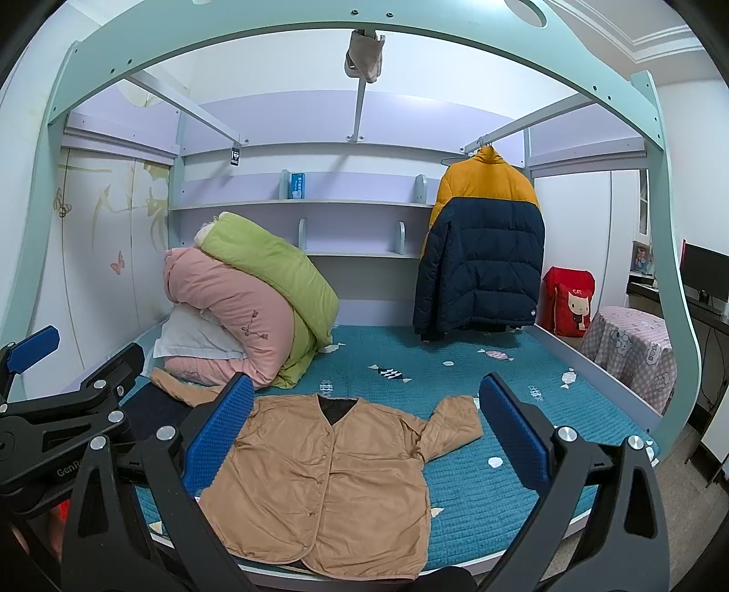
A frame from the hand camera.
Tell me the distance between the surface at x=559, y=327 and the surface at x=356, y=80. (in meters) Straight line: 1.82 m.
How far is the surface at x=498, y=288 from where the picture was taken in meters? Somewhere near 1.13 m.
The surface at x=438, y=468 vs the surface at x=373, y=258, which is nearer the lens? The surface at x=438, y=468, I think.
